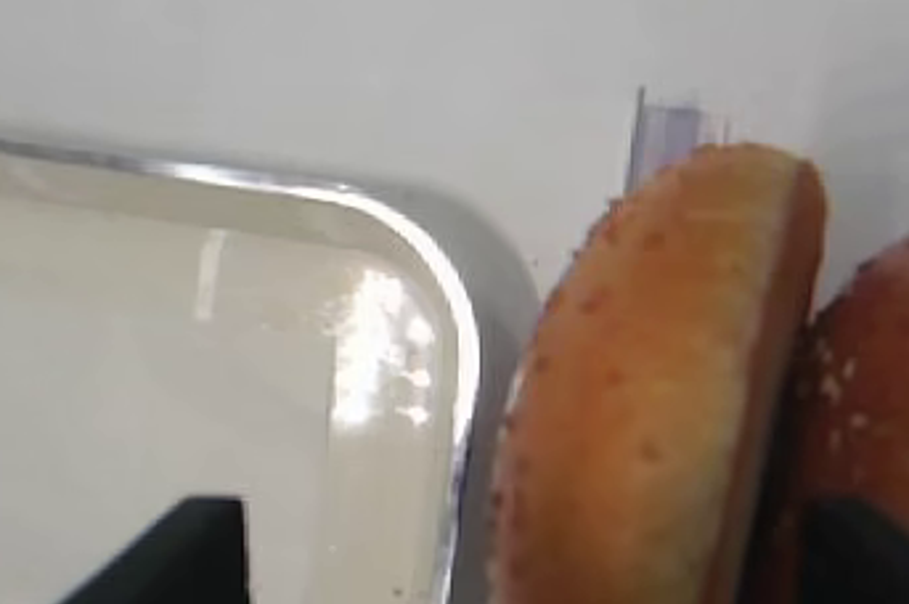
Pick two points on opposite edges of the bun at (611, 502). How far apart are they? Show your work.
True size ≈ 2.7 cm
Edge pixels: (497, 477), (748, 533)
Size in pixels = √((748 − 497)² + (533 − 477)²) = 257 px
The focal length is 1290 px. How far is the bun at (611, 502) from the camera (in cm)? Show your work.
Distance = focal length × true size / size in pixels = 1290 × 2.7 / 257 = 13.6 cm
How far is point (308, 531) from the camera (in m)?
0.244
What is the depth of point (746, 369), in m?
0.129
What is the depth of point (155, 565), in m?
0.101
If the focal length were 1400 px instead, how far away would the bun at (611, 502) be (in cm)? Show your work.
Distance = focal length × true size / size in pixels = 1400 × 2.7 / 257 = 14.7 cm
